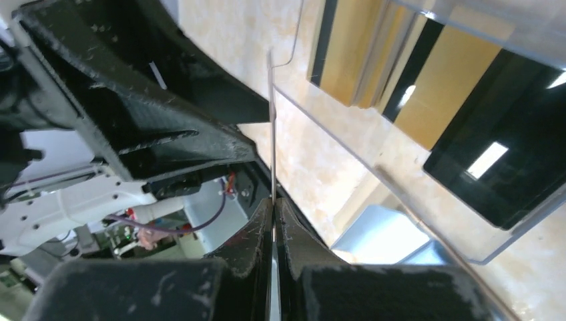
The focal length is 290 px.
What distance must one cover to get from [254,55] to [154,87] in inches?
9.66

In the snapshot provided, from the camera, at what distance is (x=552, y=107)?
12.6cm

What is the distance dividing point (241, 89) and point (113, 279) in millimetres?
166

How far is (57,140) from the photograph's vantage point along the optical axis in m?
0.653

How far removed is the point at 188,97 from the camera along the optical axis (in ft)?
0.653

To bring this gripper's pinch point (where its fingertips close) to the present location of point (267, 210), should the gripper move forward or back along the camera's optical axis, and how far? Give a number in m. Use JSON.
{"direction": "back", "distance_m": 0.029}

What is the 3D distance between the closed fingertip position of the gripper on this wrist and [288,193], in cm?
25.9

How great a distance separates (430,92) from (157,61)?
0.182 m

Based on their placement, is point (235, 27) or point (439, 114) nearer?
point (439, 114)

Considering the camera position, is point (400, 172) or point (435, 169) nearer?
point (435, 169)

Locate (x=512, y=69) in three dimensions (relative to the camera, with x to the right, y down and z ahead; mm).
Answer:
(107, -44, 133)

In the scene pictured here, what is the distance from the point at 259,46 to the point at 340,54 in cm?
17.0

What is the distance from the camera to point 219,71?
0.184 meters

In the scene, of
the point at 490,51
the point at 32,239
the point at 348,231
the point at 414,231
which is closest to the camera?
the point at 490,51

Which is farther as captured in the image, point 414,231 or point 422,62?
point 414,231

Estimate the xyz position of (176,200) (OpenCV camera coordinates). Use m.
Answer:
(-0.375, 0.133, 1.013)

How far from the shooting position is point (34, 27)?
0.399 ft

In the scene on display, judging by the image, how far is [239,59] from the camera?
1.339ft

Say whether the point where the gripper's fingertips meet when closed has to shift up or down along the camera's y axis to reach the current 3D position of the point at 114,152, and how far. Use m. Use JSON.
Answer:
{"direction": "up", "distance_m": 0.026}

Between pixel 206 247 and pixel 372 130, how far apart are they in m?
0.810

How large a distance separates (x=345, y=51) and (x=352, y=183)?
0.132 meters

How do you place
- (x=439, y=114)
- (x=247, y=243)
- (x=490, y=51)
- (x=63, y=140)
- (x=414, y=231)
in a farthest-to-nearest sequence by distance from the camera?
(x=63, y=140) → (x=414, y=231) → (x=439, y=114) → (x=490, y=51) → (x=247, y=243)

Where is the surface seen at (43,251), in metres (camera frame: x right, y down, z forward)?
(-0.581, 0.216, 0.691)

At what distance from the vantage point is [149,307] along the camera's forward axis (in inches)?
1.17

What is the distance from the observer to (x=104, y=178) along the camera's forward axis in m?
0.423

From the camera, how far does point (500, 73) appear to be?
138 millimetres

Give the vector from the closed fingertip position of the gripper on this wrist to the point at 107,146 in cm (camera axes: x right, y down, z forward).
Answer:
(-9.2, -2.9, 0.8)
